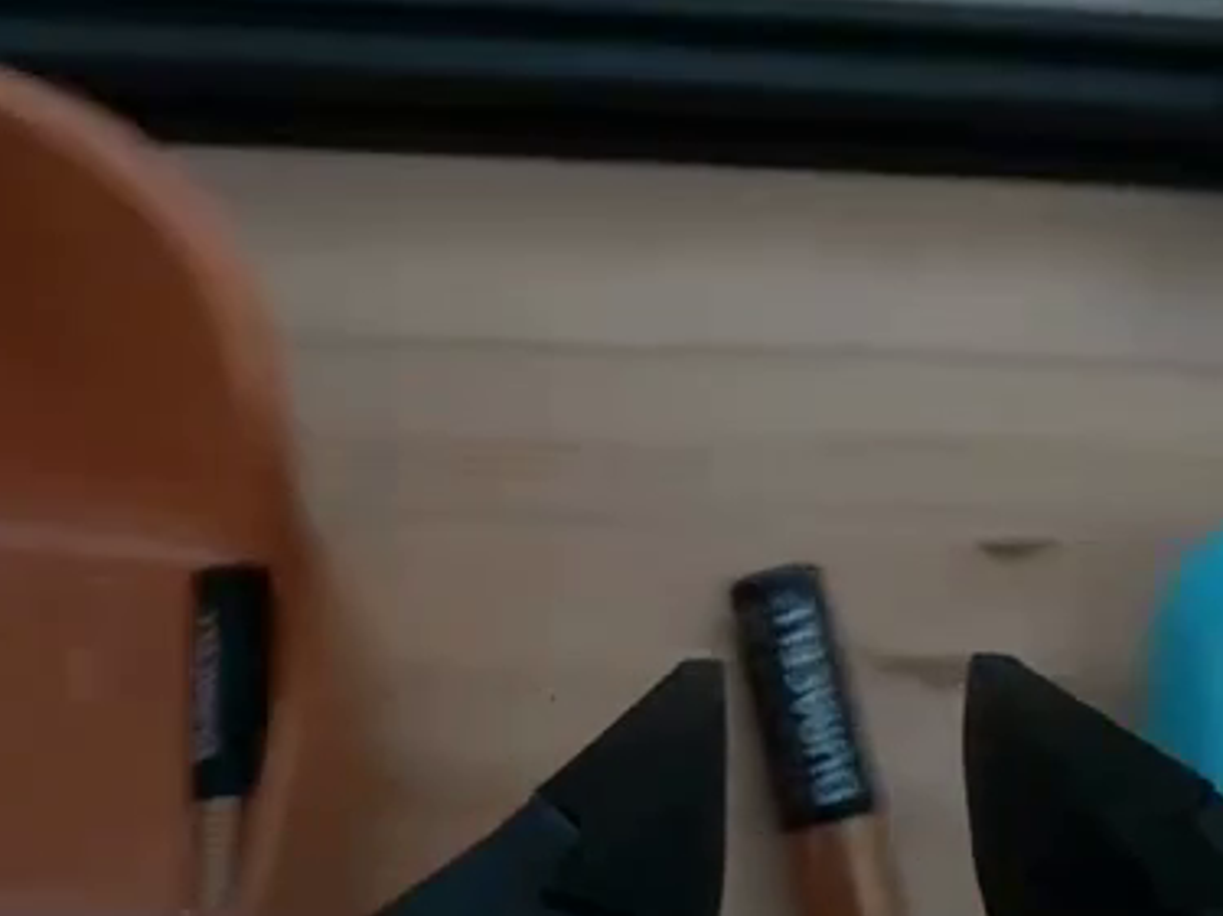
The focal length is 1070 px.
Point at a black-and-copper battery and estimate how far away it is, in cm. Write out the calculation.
Position in the image: (823, 780)
Edge pixels: (772, 768), (861, 747)
Span in the image = sqrt((861 - 772)^2 + (768 - 747)^2) = 91 px
Physical span: about 1.2 cm
Distance = focal length * physical span / span in the image = 1070 * 1.2 / 91 = 14.1 cm
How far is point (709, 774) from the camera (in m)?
0.085
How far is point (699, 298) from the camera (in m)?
0.167
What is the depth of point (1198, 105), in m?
0.163
